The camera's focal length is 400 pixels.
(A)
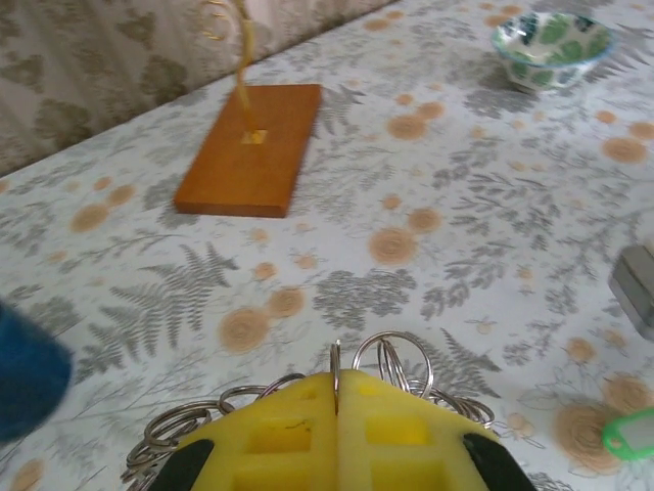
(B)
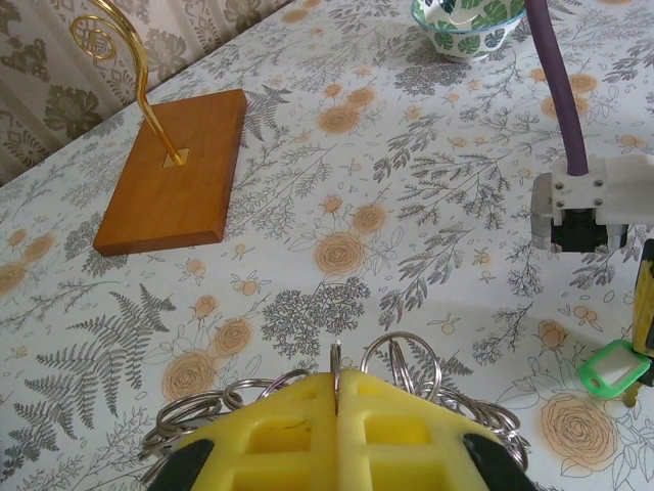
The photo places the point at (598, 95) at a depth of 0.375 m.
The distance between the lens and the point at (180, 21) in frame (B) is 0.535 m.
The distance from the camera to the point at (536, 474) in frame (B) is 0.217 m.
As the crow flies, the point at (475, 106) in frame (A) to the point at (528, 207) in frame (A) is 0.163 m.
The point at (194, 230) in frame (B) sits 0.349 m from the camera.
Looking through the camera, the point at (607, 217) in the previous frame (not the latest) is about 0.348 m away.
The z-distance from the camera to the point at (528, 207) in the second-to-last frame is 0.365 m.
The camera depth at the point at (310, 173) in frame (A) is 0.430 m.
